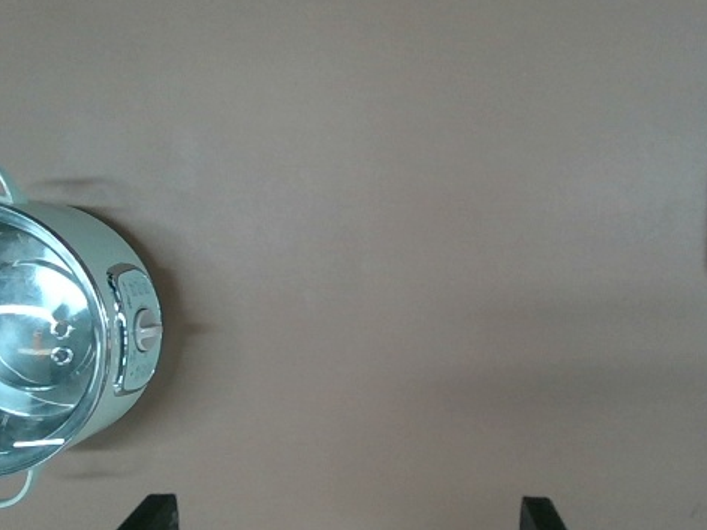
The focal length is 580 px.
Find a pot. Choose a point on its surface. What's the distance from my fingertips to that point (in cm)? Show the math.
Where the fingertips would meet: pixel (348, 528), depth ≈ 16.4 cm
Pot: pixel (32, 309), depth ≈ 53.3 cm
Forward = object depth − fingertip depth = 53.3 − 16.4 = 36.9 cm
Right of the fingertips ≈ -31.6 cm
Down from the fingertips ≈ -6.2 cm
Straight-line distance = √(forward² + right² + down²) = √(36.9² + (-31.6)² + (-6.2)²) = 49.0 cm
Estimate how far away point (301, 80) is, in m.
0.601
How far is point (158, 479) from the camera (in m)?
0.643
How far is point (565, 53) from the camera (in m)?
0.602
